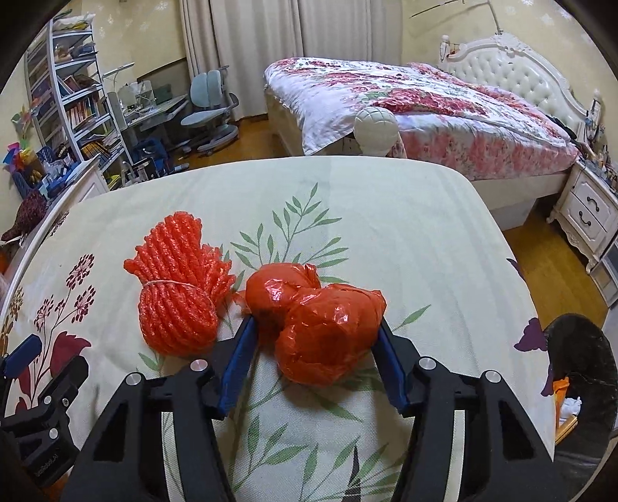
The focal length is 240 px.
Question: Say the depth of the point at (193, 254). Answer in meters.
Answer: 0.110 m.

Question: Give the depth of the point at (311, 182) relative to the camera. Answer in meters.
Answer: 0.222 m.

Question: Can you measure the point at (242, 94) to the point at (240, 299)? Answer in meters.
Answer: 2.782 m.

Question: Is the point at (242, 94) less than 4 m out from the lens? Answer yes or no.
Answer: Yes.

